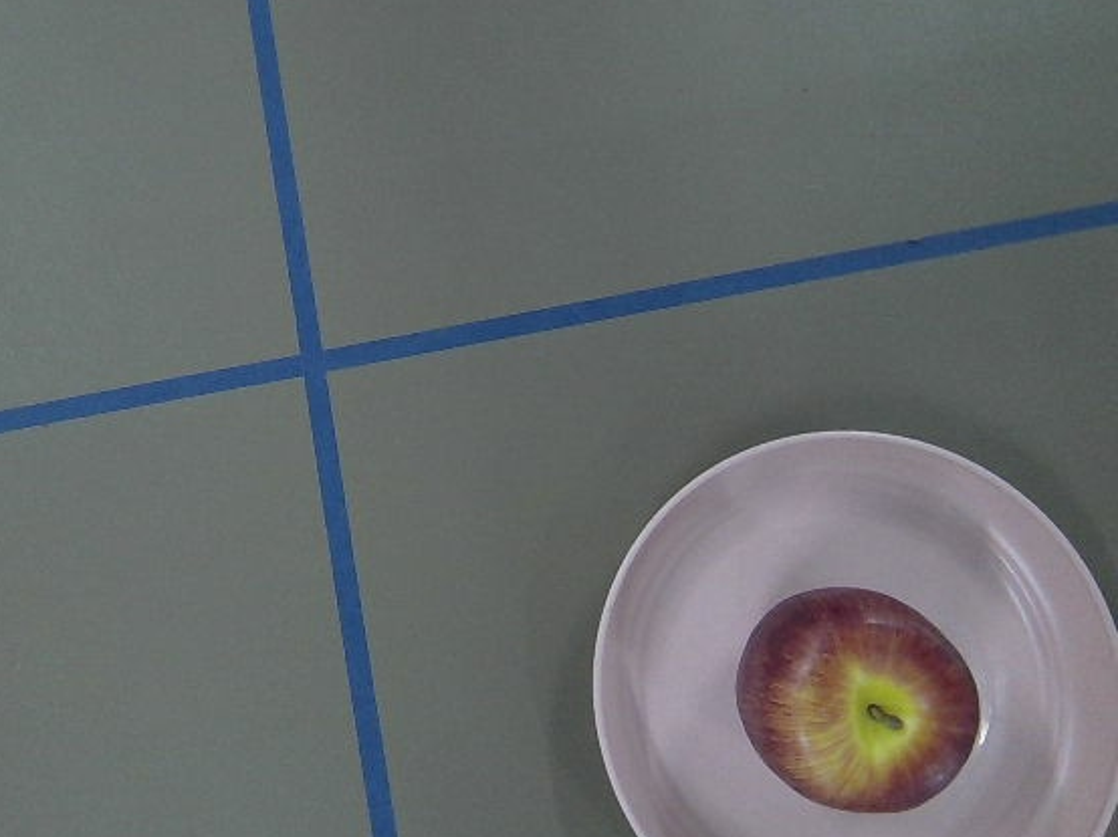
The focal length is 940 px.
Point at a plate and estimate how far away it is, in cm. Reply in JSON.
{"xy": [882, 513], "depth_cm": 38.4}
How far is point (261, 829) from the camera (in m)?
0.390
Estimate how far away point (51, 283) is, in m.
0.434
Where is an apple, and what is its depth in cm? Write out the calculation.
Pixel: (856, 694)
Opposite edges: (808, 797), (904, 606)
Size in the image = sqrt((904 - 808)**2 + (797 - 606)**2) = 214 px
True size ~ 7.4 cm
Depth = focal length * true size / size in the image = 940 * 7.4 / 214 = 32.5 cm
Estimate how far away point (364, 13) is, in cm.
44.4
